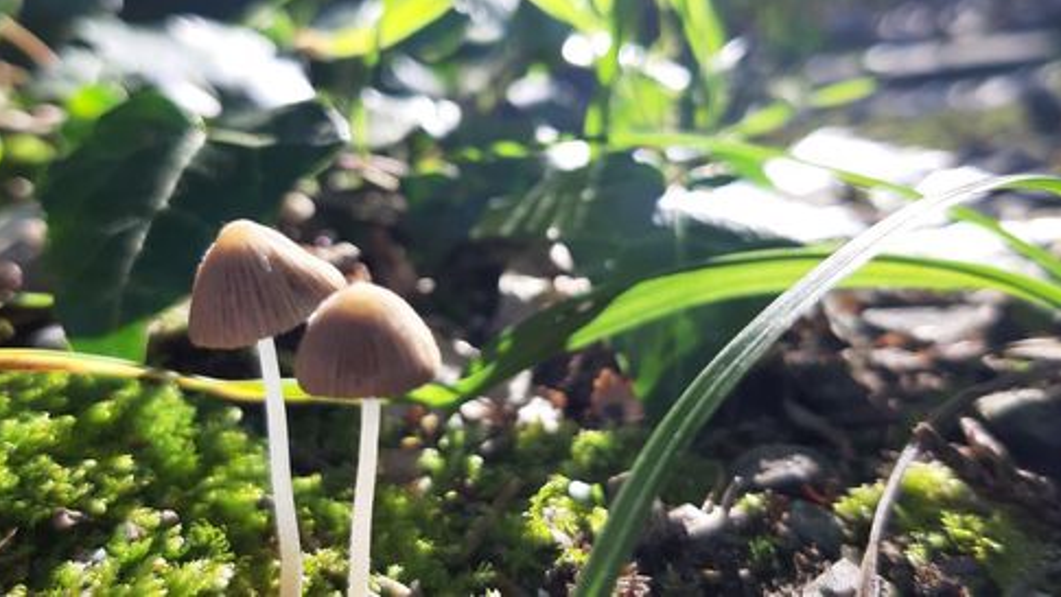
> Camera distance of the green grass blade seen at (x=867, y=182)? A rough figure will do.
Around 19 cm.
